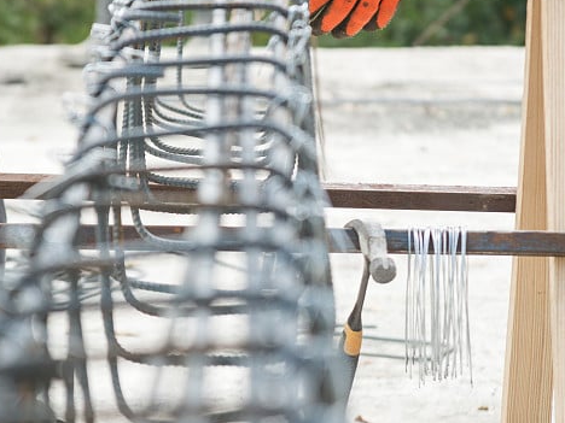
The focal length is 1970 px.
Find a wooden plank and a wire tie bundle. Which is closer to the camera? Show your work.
Wooden plank: pixel (528, 339), depth ≈ 253.0 cm
Wire tie bundle: pixel (437, 304), depth ≈ 227.2 cm
Compare the depths: 227.2 < 253.0
Closer to the camera: wire tie bundle
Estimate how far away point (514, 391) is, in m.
2.54
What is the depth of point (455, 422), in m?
3.21
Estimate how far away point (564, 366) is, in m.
2.25
